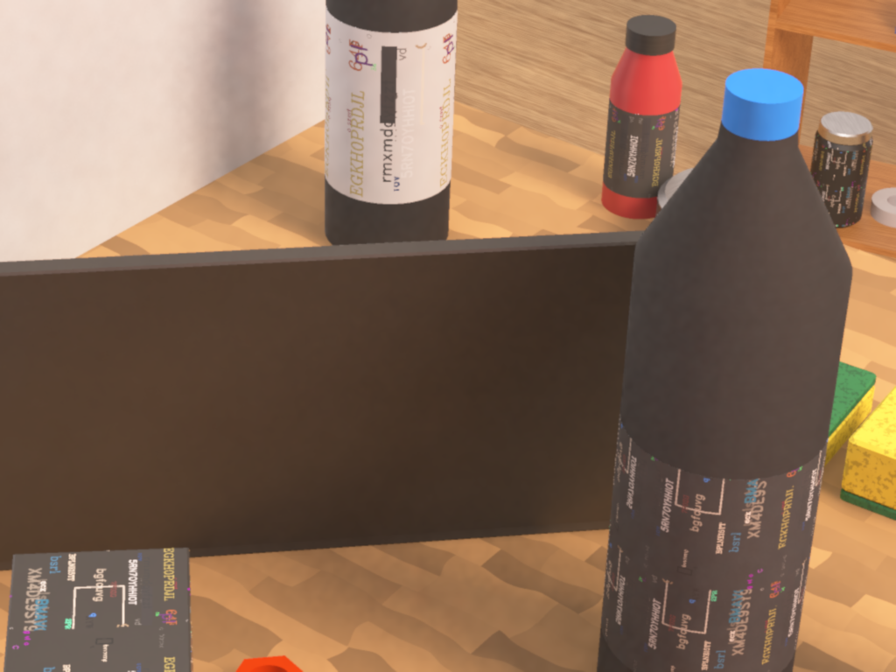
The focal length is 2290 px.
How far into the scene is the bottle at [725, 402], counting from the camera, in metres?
0.91 m
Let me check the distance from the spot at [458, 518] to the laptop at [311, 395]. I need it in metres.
0.13 m
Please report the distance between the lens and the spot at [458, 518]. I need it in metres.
1.13 m
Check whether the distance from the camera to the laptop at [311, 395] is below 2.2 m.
yes
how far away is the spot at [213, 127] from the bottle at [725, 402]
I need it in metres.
0.59 m
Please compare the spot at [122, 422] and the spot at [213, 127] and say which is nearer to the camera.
the spot at [122, 422]
